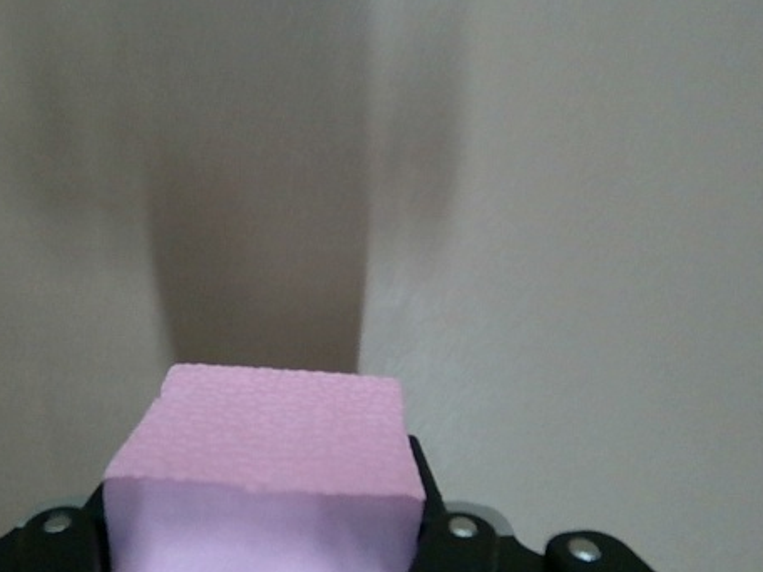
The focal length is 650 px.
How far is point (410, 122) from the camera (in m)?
0.200
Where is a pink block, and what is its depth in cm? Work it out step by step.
Location: (266, 494)
Endpoints: (106, 500), (422, 500)
Apparent size = 422 - 106 = 316 px
Real size: about 5.8 cm
Distance = focal length * real size / apparent size = 650 * 5.8 / 316 = 11.9 cm
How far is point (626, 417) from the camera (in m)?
0.224
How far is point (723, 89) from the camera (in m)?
0.197
